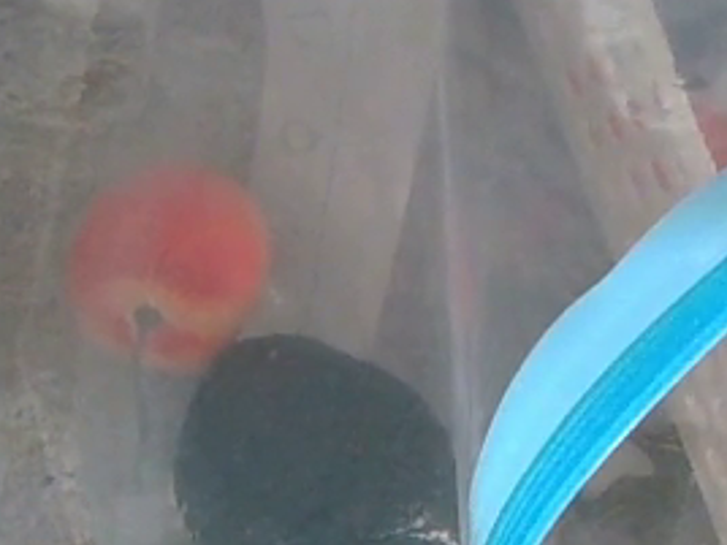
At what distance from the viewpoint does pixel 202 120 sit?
27.0 centimetres

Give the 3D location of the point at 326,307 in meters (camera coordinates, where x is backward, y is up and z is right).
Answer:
(-0.271, -0.009, -0.009)

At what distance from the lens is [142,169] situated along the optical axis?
26.8 centimetres

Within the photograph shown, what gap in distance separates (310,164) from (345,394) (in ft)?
0.209

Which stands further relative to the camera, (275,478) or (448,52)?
(448,52)

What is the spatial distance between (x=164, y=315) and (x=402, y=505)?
0.264 ft

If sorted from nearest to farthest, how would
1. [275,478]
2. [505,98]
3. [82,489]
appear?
[275,478], [82,489], [505,98]

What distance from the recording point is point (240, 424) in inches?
9.29

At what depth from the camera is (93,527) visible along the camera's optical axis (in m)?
0.260

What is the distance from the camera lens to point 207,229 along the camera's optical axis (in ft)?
0.882

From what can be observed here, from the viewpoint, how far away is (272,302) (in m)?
0.270

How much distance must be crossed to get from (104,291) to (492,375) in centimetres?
9.9

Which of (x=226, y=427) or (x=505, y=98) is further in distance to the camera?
(x=505, y=98)

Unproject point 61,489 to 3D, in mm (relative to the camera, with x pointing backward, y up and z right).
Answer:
(-260, -52, -72)

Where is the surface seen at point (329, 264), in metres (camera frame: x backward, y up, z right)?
(-0.272, 0.002, -0.008)

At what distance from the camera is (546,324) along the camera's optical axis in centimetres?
27.9

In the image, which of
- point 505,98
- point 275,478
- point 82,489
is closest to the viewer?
point 275,478

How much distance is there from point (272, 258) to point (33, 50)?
0.077 meters

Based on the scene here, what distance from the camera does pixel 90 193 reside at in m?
0.266

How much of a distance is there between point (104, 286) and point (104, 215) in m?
0.017

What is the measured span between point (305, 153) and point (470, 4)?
6.0 centimetres

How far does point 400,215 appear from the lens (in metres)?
0.275
